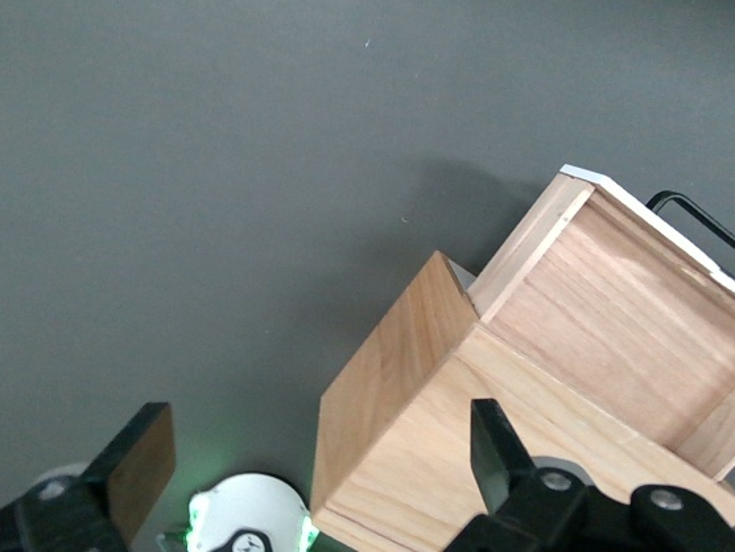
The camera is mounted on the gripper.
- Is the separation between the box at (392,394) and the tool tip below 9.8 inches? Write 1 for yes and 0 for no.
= 0
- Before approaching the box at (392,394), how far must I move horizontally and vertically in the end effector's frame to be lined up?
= 1.8 inches right, 4.5 inches down
